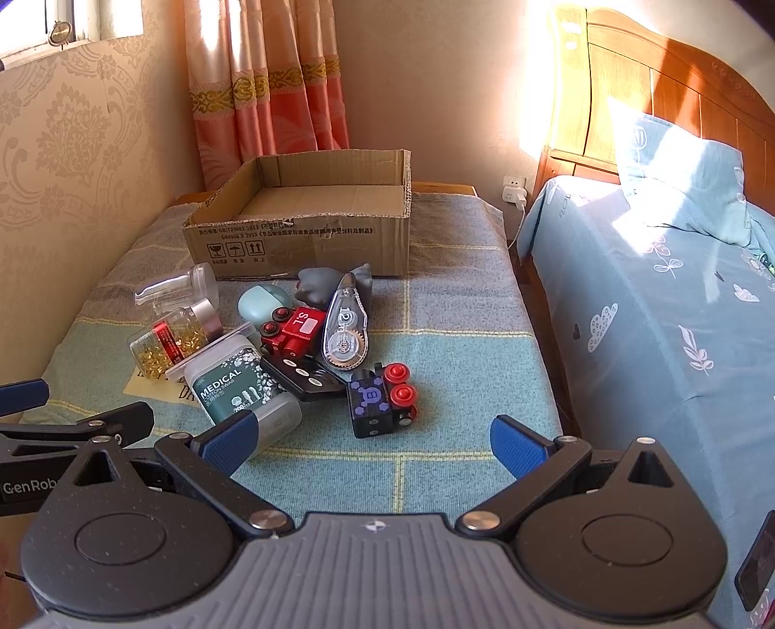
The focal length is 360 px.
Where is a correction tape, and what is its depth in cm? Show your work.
Pixel: (347, 329)
Edge pixels: (341, 371), (355, 279)
Span in pixels = √((355 - 341)² + (371 - 279)²) = 93 px
Actual span ≈ 8.5 cm
Distance = focal length · actual span / span in pixels = 360 · 8.5 / 93 = 32.9 cm
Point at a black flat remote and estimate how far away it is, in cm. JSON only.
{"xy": [303, 375], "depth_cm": 26.2}
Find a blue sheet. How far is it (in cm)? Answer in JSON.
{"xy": [654, 315], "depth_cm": 52.0}
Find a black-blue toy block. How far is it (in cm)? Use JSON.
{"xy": [380, 402], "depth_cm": 25.8}
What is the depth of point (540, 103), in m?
0.967
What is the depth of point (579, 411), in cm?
72.0
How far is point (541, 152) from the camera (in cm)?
100.3
